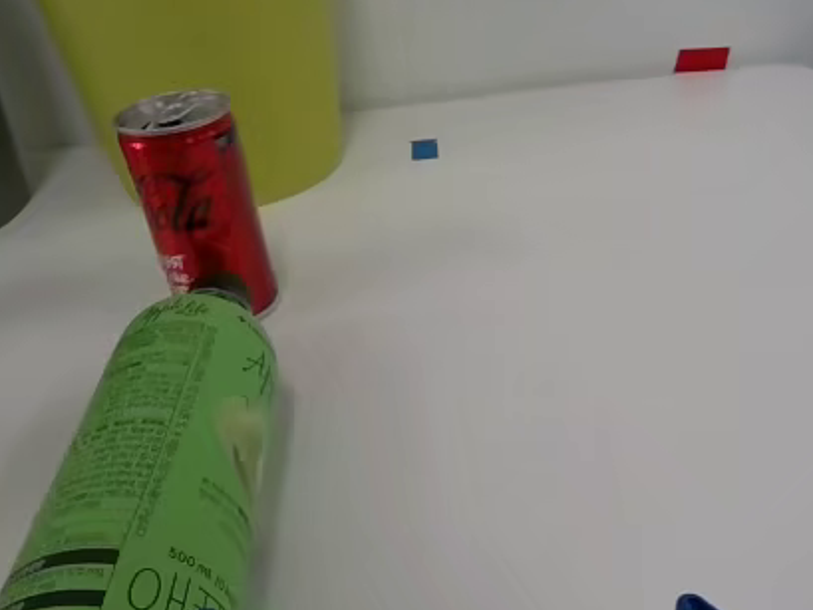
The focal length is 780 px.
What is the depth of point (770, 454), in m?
0.29
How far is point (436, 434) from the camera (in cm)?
32.0
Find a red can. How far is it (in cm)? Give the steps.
Pixel: (197, 201)
Opposite edges: (148, 220), (250, 194)
Apparent size = sqrt((250 - 148)^2 + (220 - 194)^2) = 105 px
Real size: about 4.8 cm
Distance from the camera = focal length * real size / apparent size = 780 * 4.8 / 105 = 35.7 cm
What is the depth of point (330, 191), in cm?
51.9
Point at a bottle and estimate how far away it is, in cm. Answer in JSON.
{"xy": [144, 497], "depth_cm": 21.5}
